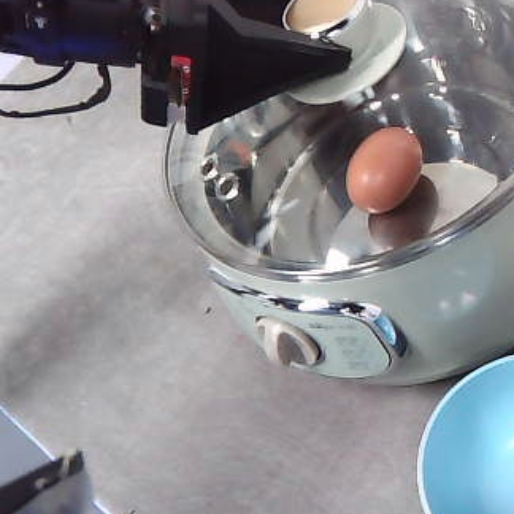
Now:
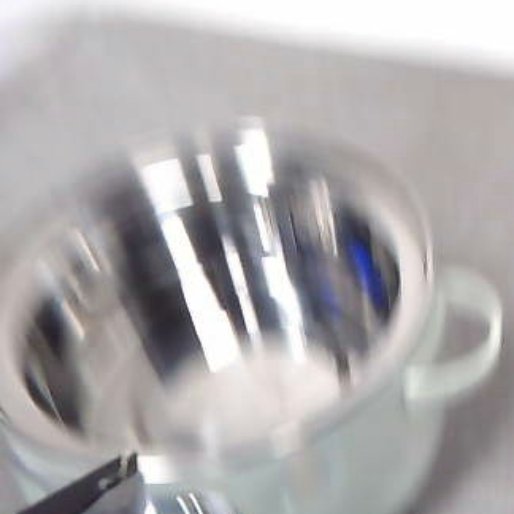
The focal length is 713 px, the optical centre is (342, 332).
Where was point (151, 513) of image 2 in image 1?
[317, 317]
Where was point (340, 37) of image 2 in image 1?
out of view
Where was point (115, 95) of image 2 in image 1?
out of view
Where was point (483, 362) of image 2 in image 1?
out of view
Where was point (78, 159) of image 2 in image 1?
out of view
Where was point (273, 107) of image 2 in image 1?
out of view
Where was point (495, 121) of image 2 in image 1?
out of view
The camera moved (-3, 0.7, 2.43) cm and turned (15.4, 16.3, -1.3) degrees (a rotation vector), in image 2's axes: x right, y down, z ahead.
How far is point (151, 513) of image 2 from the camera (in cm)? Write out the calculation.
In image 1: (317, 317)
Lens distortion: small
Corrected for the turn = (317, 317) rotated by (-15.4, -16.3, 1.3) degrees = (99, 515)
Disparity in x = 99 - 151 = -52 px
Pixels from centre = 99 - 342 = -243 px
Depth = (focal length * move right - pixels from centre * move ahead) / disparity = (713 * (-3) - (-243) * 2.43) / (-52) = (-2139 - (-590.49)) / (-52) = -1548.51 / (-52) = 29.8 cm
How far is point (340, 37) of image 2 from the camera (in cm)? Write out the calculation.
In image 1: out of view, so can't triangulate
Depth: about 82.1 cm
